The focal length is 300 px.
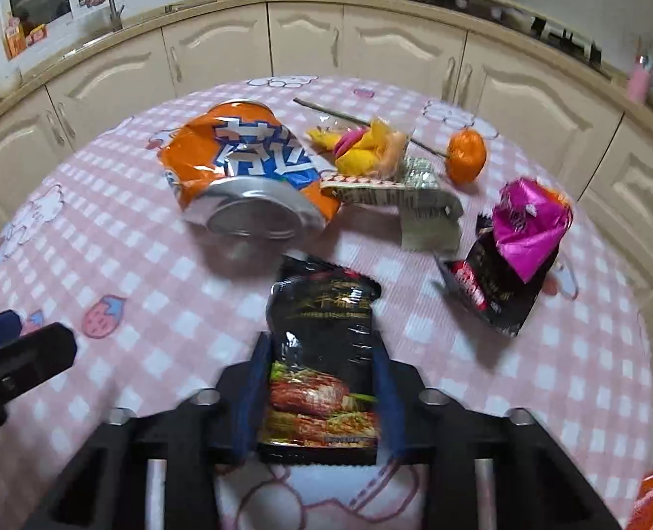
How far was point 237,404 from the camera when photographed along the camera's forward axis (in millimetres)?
77

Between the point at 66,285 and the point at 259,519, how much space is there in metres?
0.171

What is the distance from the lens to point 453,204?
0.148 metres

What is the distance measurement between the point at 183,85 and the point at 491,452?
3.947 feet

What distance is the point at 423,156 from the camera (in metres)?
0.209

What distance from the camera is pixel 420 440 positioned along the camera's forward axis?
0.212ft

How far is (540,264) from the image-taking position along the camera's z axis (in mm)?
113

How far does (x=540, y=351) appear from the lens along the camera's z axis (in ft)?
0.391

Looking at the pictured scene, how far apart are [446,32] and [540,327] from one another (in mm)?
743

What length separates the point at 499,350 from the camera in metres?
0.122

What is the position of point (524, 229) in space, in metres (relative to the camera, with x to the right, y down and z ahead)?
(0.093, -0.017, 0.120)

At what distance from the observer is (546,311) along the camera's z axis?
132mm

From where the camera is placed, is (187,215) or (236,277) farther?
(236,277)

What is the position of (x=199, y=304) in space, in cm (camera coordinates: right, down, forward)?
(-6.1, 1.9, 13.7)

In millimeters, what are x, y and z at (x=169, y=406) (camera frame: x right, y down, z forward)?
(-66, 60, 106)

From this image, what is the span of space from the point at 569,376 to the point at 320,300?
0.133 metres

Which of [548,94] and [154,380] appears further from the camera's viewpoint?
[548,94]

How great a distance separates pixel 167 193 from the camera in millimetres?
186

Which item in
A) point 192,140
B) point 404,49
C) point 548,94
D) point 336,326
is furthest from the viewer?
point 404,49

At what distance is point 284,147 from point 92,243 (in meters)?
0.143

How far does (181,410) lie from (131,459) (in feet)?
0.069

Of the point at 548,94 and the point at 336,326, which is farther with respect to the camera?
the point at 548,94

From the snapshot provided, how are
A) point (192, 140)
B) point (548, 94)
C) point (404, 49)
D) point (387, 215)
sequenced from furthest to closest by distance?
point (404, 49)
point (548, 94)
point (387, 215)
point (192, 140)
